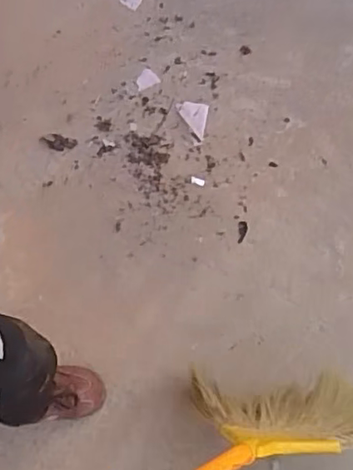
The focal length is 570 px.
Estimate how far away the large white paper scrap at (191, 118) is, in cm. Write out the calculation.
Edges: (199, 103), (199, 141)
Actual size ~ 9.0 cm
Size in the image = 141 - 103 = 38 px
Distance from the camera = focal length * actual size / size in the image = 570 * 9.0 / 38 = 135.0 cm
